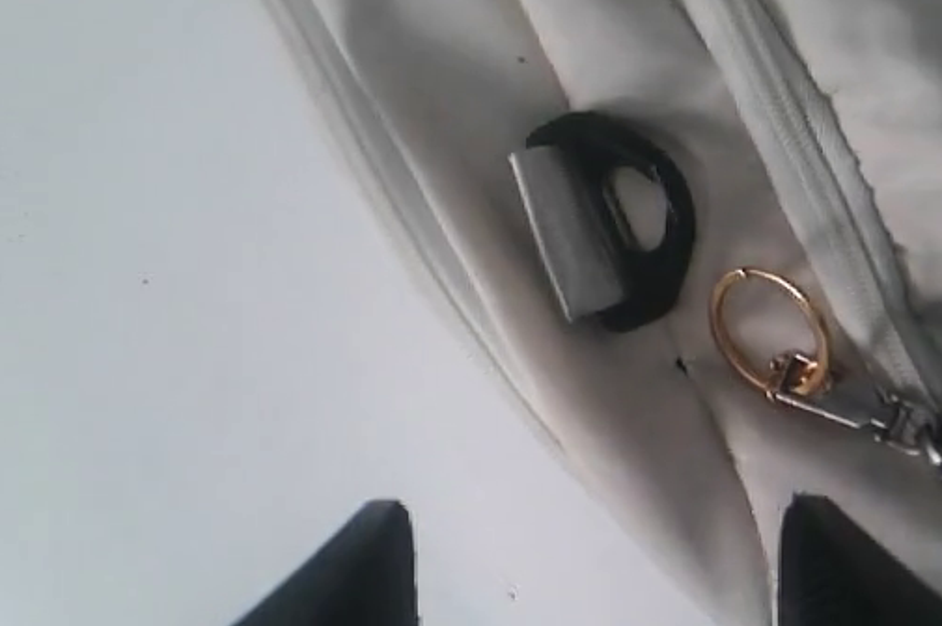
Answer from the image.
The forward distance from the fingertips along the tool axis to the zip slider at pixel x=799, y=381 is 6.8 centimetres.
To reach the zip slider at pixel x=799, y=381, the hand has to go right.
